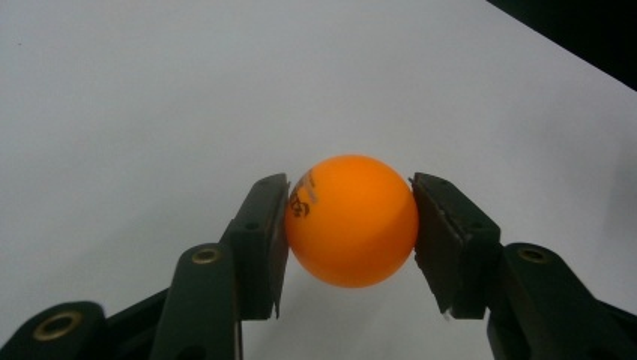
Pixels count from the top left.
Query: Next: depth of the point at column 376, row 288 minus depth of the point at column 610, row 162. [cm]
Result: -10.2 cm
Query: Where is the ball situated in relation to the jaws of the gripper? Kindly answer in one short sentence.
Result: The ball is between the two jaws of the gripper.
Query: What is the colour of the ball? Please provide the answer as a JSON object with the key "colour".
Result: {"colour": "orange"}
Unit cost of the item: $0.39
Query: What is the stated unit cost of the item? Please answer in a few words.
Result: $0.39 per item
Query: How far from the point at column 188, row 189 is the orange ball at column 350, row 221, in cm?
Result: 12.1 cm
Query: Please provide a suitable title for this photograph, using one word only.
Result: Grasp
